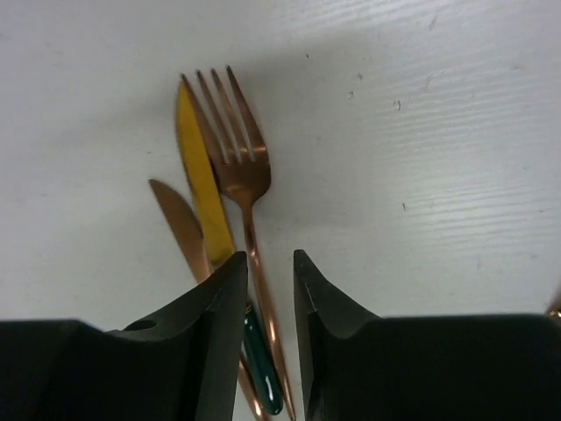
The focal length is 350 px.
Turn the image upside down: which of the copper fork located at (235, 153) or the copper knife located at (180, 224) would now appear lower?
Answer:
The copper fork
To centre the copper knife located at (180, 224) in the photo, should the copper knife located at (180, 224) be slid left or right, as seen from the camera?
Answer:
Right
